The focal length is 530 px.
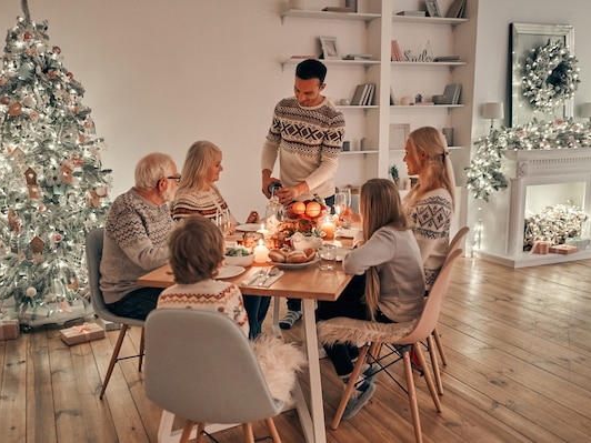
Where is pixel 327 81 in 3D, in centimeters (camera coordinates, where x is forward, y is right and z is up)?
(503, 30, 133)

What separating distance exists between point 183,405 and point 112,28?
3519 mm

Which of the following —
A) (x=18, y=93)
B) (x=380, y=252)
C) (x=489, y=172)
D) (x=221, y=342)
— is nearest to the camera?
(x=221, y=342)

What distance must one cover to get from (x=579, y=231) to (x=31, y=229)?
5.18 metres

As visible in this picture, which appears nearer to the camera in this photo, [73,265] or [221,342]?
[221,342]

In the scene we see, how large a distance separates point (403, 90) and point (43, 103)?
3402mm

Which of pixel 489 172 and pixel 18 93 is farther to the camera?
pixel 489 172

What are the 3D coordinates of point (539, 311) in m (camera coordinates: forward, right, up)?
(3.92, 1.79, -0.66)

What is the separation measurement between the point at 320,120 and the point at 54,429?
2.16m

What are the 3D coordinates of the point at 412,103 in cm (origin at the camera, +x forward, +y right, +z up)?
(534, 118, 118)

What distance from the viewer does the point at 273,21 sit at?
4.67 m

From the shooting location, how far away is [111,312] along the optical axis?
2542 mm

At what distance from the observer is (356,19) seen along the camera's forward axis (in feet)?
16.4

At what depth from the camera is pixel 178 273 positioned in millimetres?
1638

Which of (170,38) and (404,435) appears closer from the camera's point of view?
(404,435)

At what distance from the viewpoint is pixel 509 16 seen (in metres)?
5.33

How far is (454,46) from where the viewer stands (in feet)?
18.0

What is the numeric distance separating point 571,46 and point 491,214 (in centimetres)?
200

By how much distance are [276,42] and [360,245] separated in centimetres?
298

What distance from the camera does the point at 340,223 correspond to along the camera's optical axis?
302cm

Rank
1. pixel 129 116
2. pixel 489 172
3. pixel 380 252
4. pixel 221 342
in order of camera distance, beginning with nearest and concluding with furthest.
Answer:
pixel 221 342 < pixel 380 252 < pixel 129 116 < pixel 489 172

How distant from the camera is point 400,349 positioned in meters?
2.37

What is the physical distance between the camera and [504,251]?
5252mm
